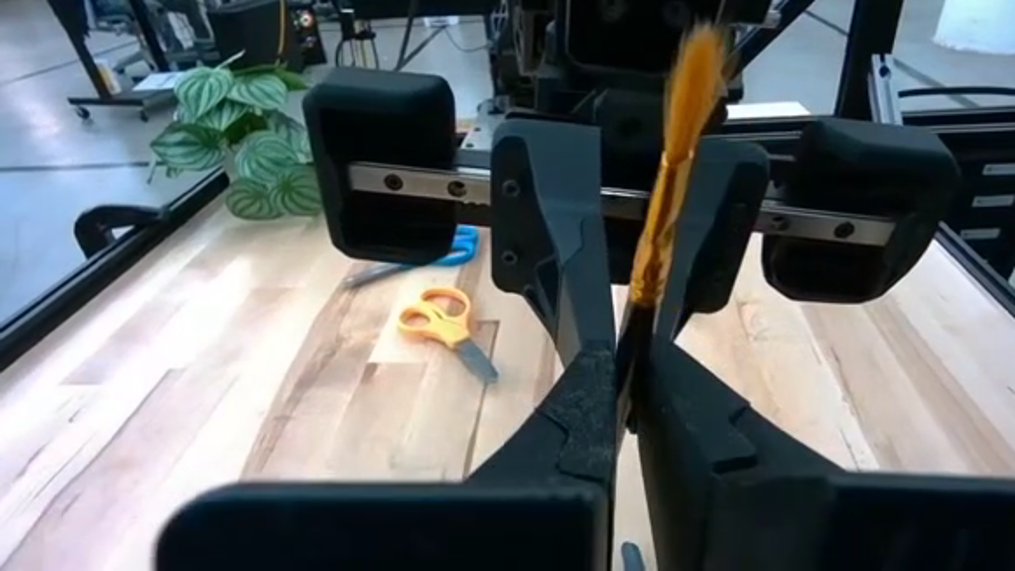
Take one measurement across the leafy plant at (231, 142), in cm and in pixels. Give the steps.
Real span ≈ 15.4 cm
Endpoints: (221, 66), (241, 217)
Span in the image = √((241 - 221)² + (217 - 66)²) = 152 px
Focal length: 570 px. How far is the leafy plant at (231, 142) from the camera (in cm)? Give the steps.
Depth = focal length · real span / span in the image = 570 · 15.4 / 152 = 57.8 cm
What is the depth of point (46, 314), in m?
0.443
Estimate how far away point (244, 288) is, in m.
0.479
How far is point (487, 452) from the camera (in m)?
0.322
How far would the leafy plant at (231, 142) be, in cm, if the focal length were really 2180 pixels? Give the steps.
Depth = focal length · real span / span in the image = 2180 · 15.4 / 152 = 220.9 cm
